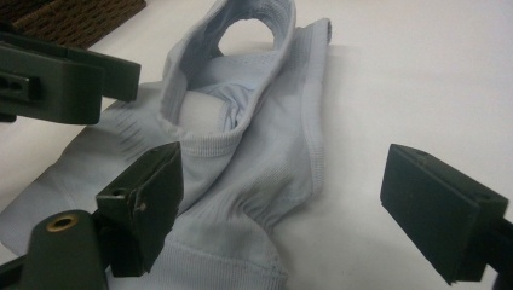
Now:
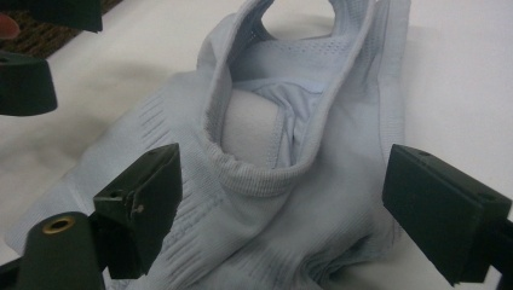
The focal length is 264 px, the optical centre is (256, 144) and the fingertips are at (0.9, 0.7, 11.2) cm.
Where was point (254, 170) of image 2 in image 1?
[198, 134]
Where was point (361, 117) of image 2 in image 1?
[289, 105]
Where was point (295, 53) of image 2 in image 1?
[239, 64]
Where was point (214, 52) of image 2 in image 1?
[171, 62]
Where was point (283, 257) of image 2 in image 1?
[223, 199]
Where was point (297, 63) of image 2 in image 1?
[240, 71]
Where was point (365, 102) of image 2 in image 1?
[294, 95]
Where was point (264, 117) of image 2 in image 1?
[212, 107]
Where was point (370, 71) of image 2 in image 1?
[299, 75]
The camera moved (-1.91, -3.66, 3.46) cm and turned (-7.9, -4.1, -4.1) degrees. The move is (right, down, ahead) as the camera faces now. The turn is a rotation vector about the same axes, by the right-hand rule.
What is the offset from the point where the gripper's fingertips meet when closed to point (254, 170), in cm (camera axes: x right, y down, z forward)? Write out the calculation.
In image 1: (198, 134)
Lens distortion: small
Without the rotation = (198, 134) rotated by (7.9, 4.1, 4.1) degrees = (219, 94)
Parallax in y = 94 - 170 = -76 px
Pixels from centre = 94 - 144 = -50 px
Depth = (focal length × move down - pixels from centre × move ahead) / parallax = (264 × (-3.66) - (-50) × 3.46) / (-76) = (-966.24 - (-173)) / (-76) = -793.24 / (-76) = 10.4 cm
Right of the camera = (x - centre x) × depth / focal length = (254 - 256) × 10.4 / 264 = -0.1 cm
Down from the camera = (y - centre y) × depth / focal length = (170 - 144) × 10.4 / 264 = 1.0 cm
Offset = (right, down, depth) - fingertips = (-0.1, 1.0, 10.4) - (0.9, 0.7, 11.2) = (-1.0, 0.3, -0.8) cm
Between the fingers? yes
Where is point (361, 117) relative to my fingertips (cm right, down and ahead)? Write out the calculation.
In image 1: (289, 105)
Lens distortion: small
Without the rotation = (289, 105) rotated by (7.9, 4.1, 4.1) degrees = (314, 69)
Parallax in y = 69 - 117 = -48 px
Pixels from centre = 69 - 144 = -75 px
Depth = (focal length × move down - pixels from centre × move ahead) / parallax = (264 × (-3.66) - (-75) × 3.46) / (-48) = (-966.24 - (-259.5)) / (-48) = -706.74 / (-48) = 14.7 cm
Right of the camera = (x - centre x) × depth / focal length = (361 - 256) × 14.7 / 264 = 5.8 cm
Down from the camera = (y - centre y) × depth / focal length = (117 - 144) × 14.7 / 264 = -1.5 cm
Offset = (right, down, depth) - fingertips = (5.8, -1.5, 14.7) - (0.9, 0.7, 11.2) = (4.9, -2.2, 3.5) cm
Between the fingers? no
